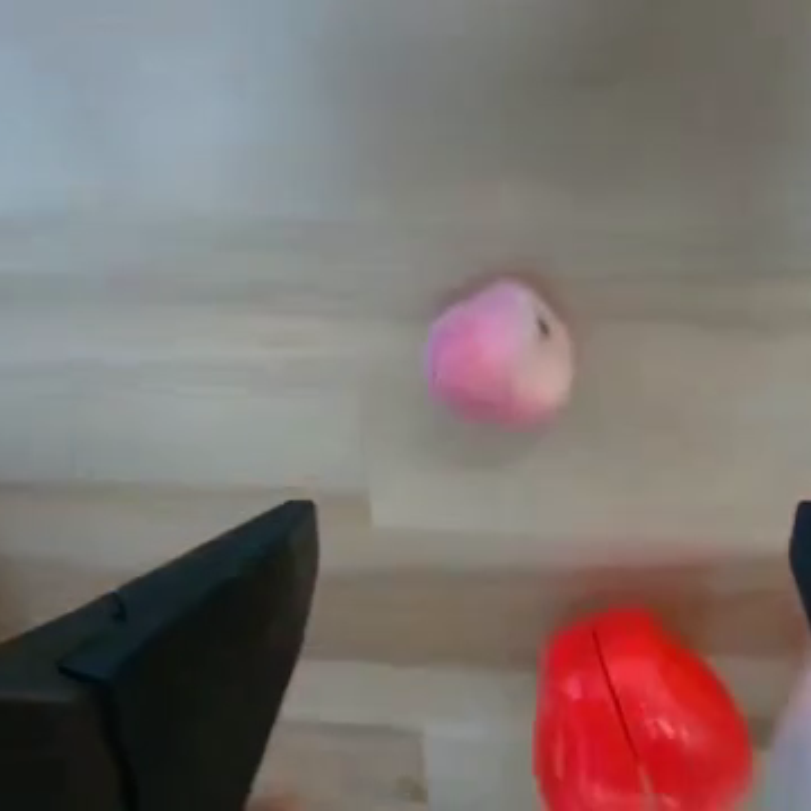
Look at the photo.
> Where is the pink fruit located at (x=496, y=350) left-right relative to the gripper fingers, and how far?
left: 0.5 inches
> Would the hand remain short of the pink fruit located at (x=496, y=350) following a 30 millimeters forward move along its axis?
yes
